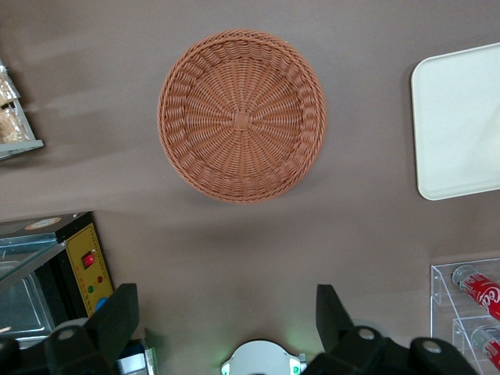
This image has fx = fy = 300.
Prompt: Looking at the wrist camera feed, what's the up/down separation between the basket near x=243, y=118 and the gripper's pointing line? No need to be exact. Say it as you would aloud.
Response: Up: twelve centimetres.

Prompt: How far forward until the jaws are level with the basket near x=243, y=118? No need to be exact. Say it as you would aloud.
Response: Forty-two centimetres.

